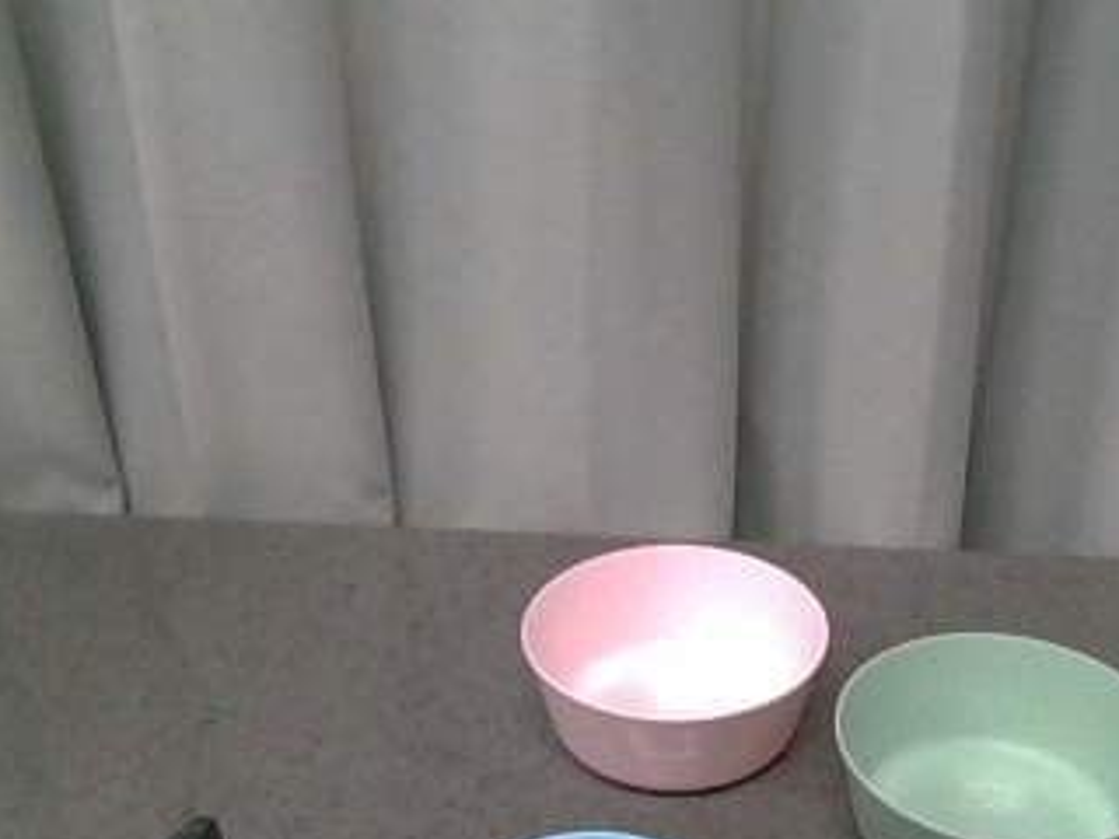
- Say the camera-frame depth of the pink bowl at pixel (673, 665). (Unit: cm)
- Relative to the camera, the pink bowl at pixel (673, 665) sits at a depth of 60.0 centimeters.
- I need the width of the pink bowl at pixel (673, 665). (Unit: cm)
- The estimated width of the pink bowl at pixel (673, 665) is 11.3 centimeters.
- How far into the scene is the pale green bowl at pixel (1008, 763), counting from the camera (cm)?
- The camera sees the pale green bowl at pixel (1008, 763) at a depth of 54.0 centimeters.
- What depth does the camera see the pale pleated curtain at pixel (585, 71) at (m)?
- The depth of the pale pleated curtain at pixel (585, 71) is 0.567 meters.
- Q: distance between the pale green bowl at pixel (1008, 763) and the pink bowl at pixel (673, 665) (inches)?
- Measured in 3D, the distance from the pale green bowl at pixel (1008, 763) to the pink bowl at pixel (673, 665) is 5.8 inches.
